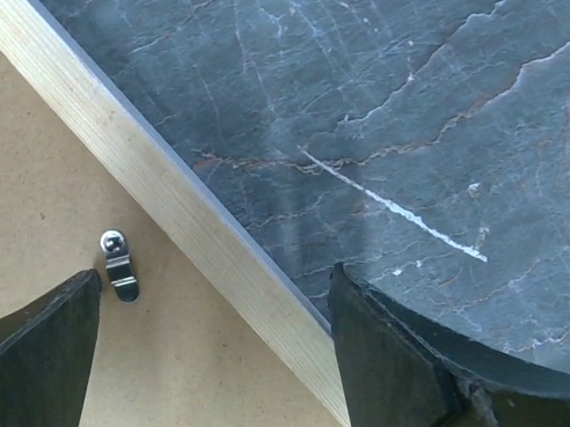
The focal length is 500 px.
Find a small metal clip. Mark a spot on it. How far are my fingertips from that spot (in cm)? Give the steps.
Where the fingertips would meet: at (213, 280), depth: about 15.0 cm
Small metal clip: at (114, 244), depth: about 15.7 cm
Forward = object depth - fingertip depth = 15.7 - 15.0 = 0.7 cm
Right of the fingertips: about -3.1 cm
Down from the fingertips: about -1.0 cm
Total distance = sqrt(forward^2 + right^2 + down^2) = sqrt(0.7^2 + (-3.1)^2 + (-1.0)^2) = 3.3 cm
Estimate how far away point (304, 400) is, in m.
0.163
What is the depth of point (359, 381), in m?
0.116
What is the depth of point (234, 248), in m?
0.147
